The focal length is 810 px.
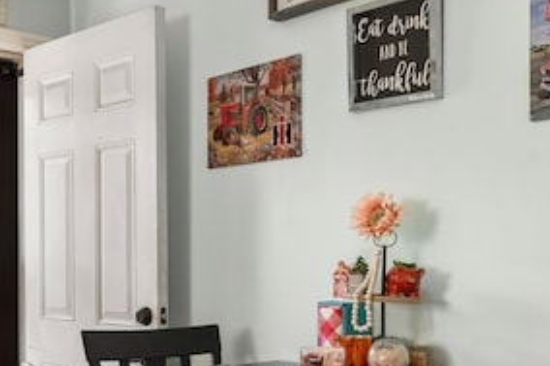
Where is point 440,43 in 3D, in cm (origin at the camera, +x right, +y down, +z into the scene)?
(39, -33, 200)

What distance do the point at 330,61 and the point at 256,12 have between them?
350 millimetres

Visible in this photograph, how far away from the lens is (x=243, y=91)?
8.18 feet

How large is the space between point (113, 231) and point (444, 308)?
1.18 m

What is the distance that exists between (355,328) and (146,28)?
1.22 m

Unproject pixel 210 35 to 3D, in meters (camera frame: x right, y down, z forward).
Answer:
(-0.21, -0.47, 2.63)

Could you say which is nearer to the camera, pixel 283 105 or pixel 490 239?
pixel 490 239

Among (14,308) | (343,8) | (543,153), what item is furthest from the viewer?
(14,308)

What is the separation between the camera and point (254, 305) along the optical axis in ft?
7.91

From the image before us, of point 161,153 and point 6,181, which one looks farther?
point 6,181

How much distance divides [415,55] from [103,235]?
3.98 feet

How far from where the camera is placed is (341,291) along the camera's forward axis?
6.61 feet

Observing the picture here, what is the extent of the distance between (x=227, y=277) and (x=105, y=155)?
604mm

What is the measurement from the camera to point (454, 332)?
193 centimetres

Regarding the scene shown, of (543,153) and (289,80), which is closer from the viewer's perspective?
(543,153)

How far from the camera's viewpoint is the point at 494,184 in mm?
1885

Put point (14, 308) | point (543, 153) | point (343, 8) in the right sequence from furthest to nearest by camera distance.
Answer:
point (14, 308) → point (343, 8) → point (543, 153)

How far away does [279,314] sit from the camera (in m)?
2.34

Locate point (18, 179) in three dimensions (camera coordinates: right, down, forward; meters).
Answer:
(-1.01, -0.02, 3.13)

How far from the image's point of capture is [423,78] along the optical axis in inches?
79.6

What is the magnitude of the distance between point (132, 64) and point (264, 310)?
904 mm

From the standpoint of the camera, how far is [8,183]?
3.12m

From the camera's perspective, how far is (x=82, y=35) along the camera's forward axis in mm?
2798
